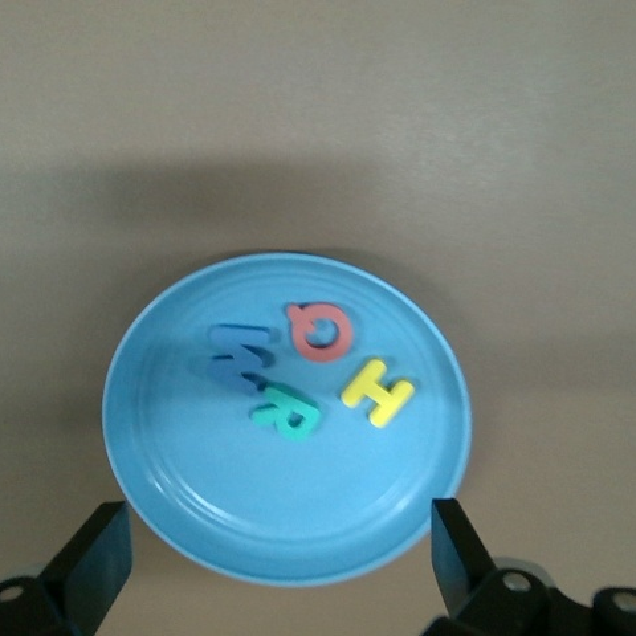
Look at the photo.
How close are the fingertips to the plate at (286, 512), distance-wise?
15.3cm.
